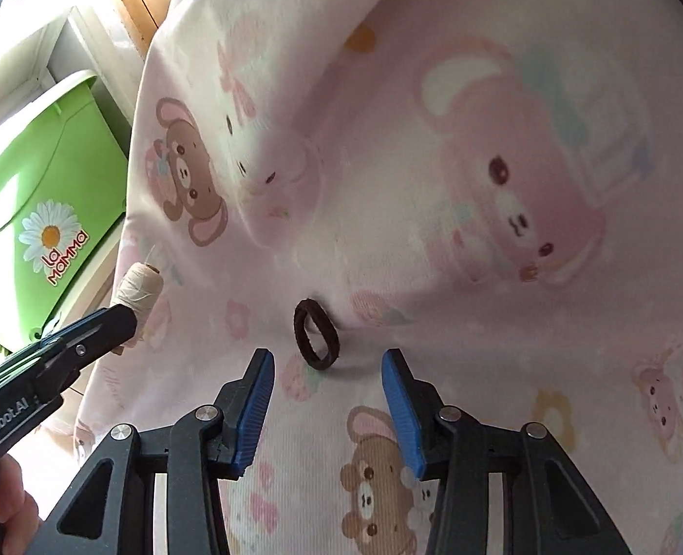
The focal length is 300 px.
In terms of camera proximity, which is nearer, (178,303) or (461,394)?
(461,394)

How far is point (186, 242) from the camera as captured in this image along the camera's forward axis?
182mm

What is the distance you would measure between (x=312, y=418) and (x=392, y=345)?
2.35 inches

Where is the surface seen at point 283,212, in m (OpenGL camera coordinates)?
(-0.028, 0.032, -0.142)

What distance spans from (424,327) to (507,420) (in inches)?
2.60

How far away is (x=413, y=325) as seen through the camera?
131 mm

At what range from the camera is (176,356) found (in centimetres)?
19.8

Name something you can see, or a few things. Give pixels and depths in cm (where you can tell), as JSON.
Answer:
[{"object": "dark hair tie", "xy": [317, 334]}, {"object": "pink sheet", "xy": [426, 146], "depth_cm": 7.5}, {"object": "spool", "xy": [141, 292], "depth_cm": 13.8}, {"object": "green plastic bin", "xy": [36, 195]}]

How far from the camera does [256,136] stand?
8.6cm

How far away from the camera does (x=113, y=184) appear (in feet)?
1.269

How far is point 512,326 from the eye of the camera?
11.2 cm

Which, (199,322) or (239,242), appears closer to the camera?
(239,242)

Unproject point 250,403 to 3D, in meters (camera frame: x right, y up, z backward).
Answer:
(-0.028, -0.039, -0.082)

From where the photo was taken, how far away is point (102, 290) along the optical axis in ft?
1.161

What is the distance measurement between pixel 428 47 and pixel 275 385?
17.9cm

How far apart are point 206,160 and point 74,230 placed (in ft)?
1.267

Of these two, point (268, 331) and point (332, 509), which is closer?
point (332, 509)

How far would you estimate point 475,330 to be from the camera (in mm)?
121
